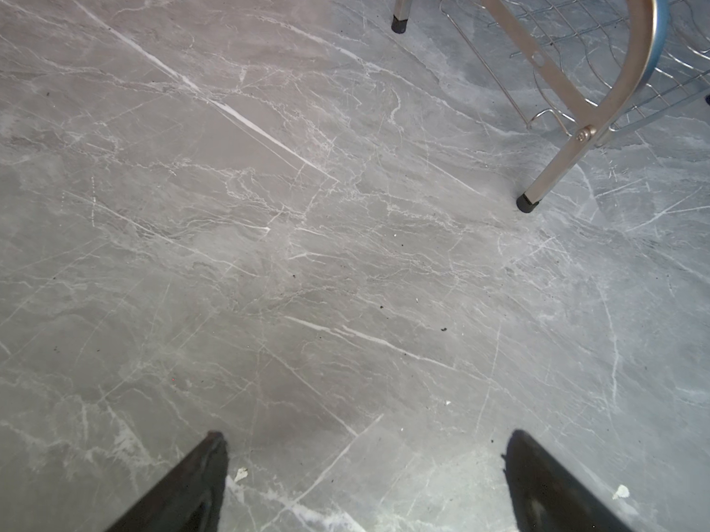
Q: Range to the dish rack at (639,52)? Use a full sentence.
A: From the look of it, the dish rack at (639,52) is 6 inches from the camera.
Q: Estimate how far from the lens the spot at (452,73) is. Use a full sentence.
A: The estimated depth of the spot at (452,73) from the camera is 13 inches.
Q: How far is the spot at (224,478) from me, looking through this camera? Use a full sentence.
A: In this image, the depth of the spot at (224,478) is roughly 4 inches.
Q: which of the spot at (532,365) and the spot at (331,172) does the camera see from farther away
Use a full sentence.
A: Of the spot at (532,365) and the spot at (331,172), the camera is farther from the spot at (331,172).
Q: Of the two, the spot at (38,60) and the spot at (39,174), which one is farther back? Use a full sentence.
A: Measured from the camera, the farther of the spot at (38,60) and the spot at (39,174) is the spot at (38,60).
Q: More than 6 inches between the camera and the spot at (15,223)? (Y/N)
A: Y.
